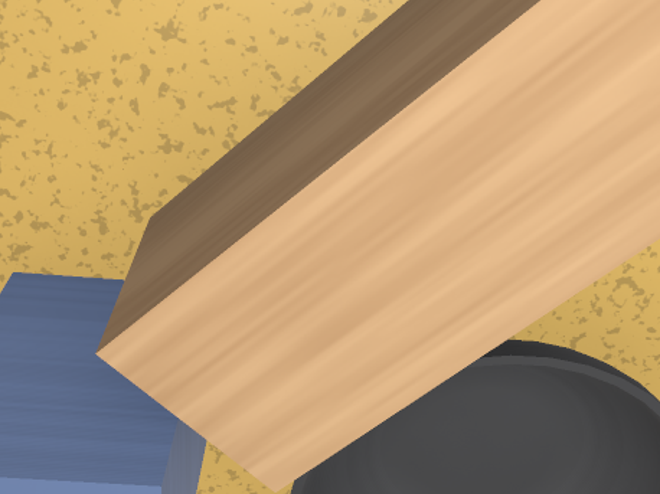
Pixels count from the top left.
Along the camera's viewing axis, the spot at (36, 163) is ten inches out.
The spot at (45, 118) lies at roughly ten inches from the camera.
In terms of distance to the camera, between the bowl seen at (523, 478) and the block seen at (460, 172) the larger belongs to the bowl.
